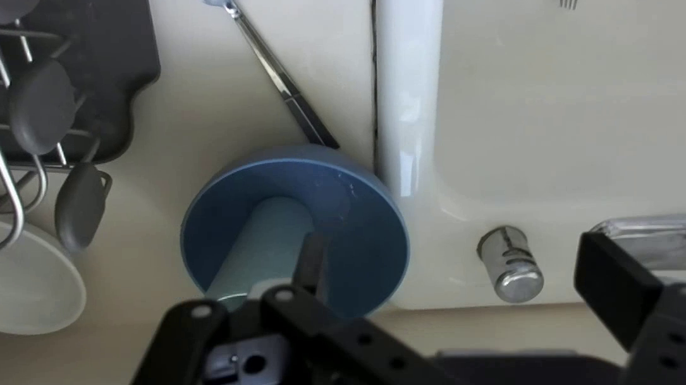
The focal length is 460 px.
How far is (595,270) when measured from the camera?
0.143 metres

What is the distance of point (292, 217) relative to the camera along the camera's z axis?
37.0 cm

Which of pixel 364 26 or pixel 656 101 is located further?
pixel 656 101

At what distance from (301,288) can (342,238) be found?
290 millimetres

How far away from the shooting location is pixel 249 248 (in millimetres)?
321

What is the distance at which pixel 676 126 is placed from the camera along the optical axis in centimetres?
56.5

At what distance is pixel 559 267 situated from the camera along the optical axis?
1.446ft

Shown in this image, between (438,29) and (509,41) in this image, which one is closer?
(438,29)

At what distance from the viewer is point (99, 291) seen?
469 millimetres

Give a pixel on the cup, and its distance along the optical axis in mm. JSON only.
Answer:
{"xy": [270, 242], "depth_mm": 328}

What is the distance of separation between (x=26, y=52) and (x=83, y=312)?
0.953 feet

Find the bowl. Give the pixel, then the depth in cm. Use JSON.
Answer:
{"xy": [363, 229], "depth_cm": 39.5}

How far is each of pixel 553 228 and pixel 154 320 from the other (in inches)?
16.06

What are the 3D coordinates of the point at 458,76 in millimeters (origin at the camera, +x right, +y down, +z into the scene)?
(132, -133, 524)

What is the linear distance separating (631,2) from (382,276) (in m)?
0.413

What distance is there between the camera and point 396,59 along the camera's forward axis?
326 mm

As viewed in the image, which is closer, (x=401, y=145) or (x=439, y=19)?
(x=439, y=19)

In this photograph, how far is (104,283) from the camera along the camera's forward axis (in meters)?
0.463

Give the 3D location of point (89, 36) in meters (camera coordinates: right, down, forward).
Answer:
(-0.162, -0.100, 0.306)
